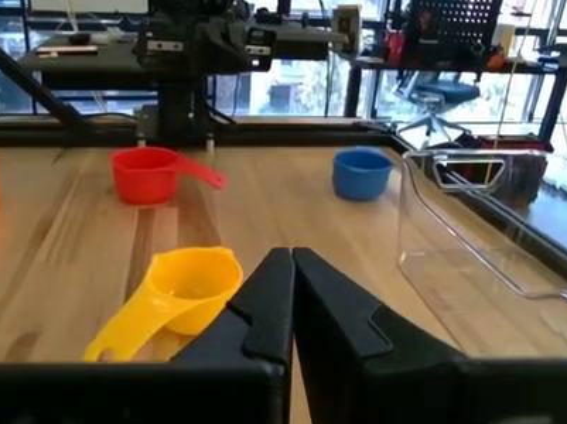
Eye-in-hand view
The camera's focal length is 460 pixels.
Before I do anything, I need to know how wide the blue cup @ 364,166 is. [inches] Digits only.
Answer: 2.7
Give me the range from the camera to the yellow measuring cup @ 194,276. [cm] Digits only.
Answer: 37.7
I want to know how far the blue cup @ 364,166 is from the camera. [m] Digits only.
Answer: 0.623
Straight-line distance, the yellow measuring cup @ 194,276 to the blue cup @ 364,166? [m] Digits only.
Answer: 0.333
